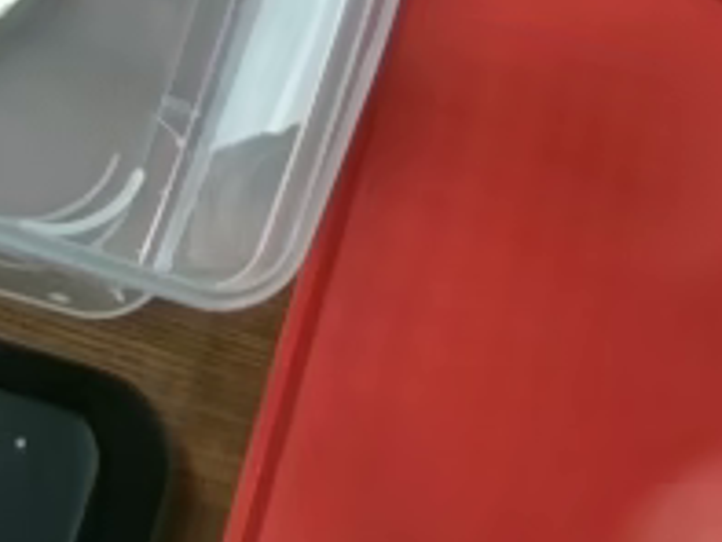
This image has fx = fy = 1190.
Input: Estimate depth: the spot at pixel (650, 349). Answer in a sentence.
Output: It's 0.423 m away.
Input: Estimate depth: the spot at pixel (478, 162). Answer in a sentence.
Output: It's 0.400 m away.
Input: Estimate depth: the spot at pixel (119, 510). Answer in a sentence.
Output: It's 0.339 m away.
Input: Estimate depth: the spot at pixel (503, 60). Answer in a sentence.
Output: It's 0.408 m away.
